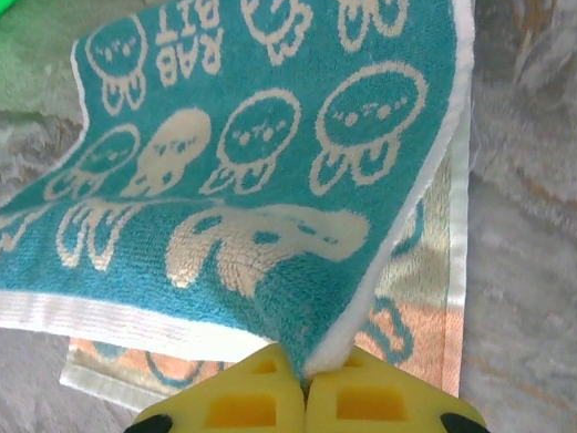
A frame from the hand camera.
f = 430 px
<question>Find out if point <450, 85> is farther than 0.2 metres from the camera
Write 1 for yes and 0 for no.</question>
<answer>0</answer>
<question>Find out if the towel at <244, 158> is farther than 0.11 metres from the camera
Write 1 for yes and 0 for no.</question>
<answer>1</answer>
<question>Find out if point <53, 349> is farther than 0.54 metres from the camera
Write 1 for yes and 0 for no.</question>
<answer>0</answer>
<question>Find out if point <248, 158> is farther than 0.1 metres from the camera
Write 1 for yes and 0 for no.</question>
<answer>1</answer>
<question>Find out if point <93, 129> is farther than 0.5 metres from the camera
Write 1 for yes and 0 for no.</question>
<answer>0</answer>
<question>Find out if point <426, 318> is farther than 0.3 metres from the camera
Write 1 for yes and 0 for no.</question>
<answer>0</answer>
